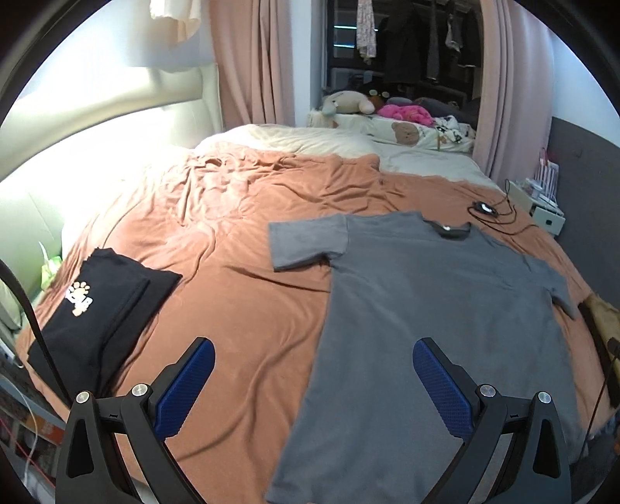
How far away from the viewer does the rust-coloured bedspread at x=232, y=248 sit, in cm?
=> 51.4
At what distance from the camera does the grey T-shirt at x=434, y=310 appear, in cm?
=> 37.4
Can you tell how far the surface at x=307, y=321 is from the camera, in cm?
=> 36.1
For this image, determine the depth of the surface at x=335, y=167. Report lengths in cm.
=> 83.4
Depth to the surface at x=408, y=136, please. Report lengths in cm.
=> 134.8
